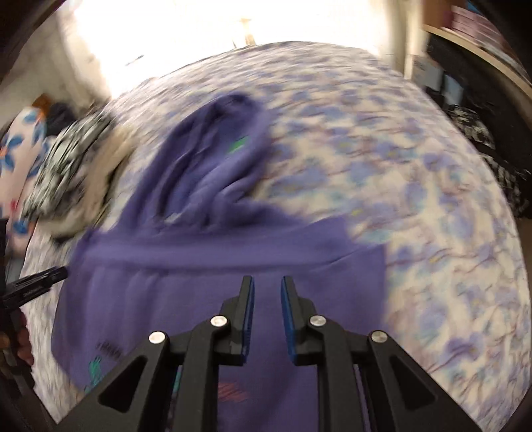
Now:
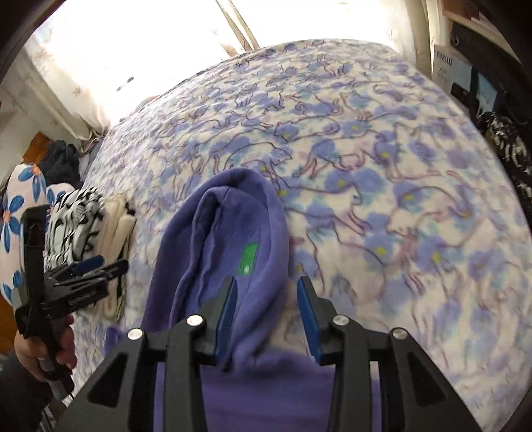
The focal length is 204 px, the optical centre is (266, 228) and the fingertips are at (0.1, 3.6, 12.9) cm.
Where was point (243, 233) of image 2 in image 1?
[236, 133]
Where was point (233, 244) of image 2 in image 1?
[227, 139]
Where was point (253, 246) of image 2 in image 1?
[243, 138]
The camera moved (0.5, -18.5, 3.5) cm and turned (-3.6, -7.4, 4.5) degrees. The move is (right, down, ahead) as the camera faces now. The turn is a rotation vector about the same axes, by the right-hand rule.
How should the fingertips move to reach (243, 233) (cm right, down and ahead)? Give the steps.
Same point in image 1: (236, 133)
Lens distortion: too large to triangulate
Estimated depth ≈ 27.3 cm
Right of the camera = (x − centre x) × depth / focal length = (243 − 266) × 27.3 / 204 = -3.1 cm
Down from the camera = (y − centre y) × depth / focal length = (233 − 228) × 27.3 / 204 = 0.7 cm
From the fingertips = (right, down, depth) − fingertips = (-3.1, 0.7, 27.3) − (0.1, 3.6, 12.9) = (-3.2, -2.9, 14.4) cm
Would closing now pinch that exact spot? no
